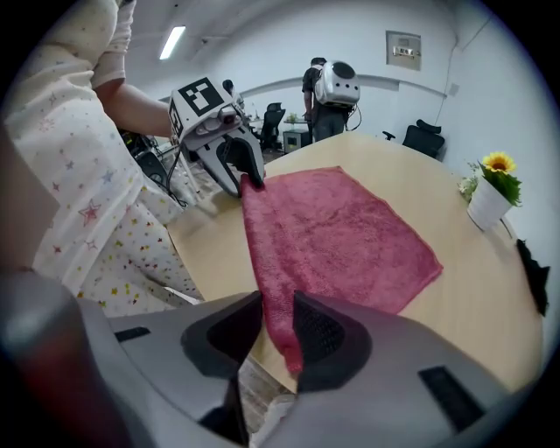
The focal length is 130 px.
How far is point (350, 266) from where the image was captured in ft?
0.412

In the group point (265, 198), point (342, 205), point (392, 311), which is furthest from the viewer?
point (265, 198)

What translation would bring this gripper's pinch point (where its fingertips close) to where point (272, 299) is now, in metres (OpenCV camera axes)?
(0.000, 0.017, 0.013)

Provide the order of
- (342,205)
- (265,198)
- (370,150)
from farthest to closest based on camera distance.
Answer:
1. (370,150)
2. (265,198)
3. (342,205)

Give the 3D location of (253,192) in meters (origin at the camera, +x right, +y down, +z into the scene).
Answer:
(-0.045, -0.059, 0.219)

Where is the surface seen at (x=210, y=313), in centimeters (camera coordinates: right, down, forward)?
(-4.3, 5.4, 6.9)

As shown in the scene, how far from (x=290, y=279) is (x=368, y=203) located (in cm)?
17.3

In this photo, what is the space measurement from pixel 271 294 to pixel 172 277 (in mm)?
198

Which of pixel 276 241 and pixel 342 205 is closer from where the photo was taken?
pixel 276 241

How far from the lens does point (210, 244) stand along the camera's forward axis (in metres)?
0.161

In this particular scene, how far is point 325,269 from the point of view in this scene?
4.95 inches

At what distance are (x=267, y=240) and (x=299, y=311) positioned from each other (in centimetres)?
9.1

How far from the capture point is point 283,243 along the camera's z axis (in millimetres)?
153

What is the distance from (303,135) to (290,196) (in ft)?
7.130

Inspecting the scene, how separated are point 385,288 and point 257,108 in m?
3.459

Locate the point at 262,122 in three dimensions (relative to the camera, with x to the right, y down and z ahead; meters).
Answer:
(-0.347, -2.056, 2.185)

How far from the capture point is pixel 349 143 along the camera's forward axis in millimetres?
430

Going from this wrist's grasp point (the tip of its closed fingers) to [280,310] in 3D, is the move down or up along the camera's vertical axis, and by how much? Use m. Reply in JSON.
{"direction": "down", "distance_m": 0.025}

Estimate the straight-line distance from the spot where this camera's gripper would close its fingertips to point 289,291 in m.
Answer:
0.027

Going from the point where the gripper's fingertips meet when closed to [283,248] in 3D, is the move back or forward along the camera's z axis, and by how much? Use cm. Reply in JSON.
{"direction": "forward", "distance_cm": 4.1}

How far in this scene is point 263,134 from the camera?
2.125 m

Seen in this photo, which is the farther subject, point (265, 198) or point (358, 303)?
point (265, 198)

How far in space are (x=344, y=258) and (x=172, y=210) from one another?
28.8 centimetres

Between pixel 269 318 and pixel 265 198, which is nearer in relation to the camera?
pixel 269 318

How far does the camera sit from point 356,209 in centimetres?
18.2

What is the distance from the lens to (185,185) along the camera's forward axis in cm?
196.7

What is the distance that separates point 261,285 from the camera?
122 millimetres
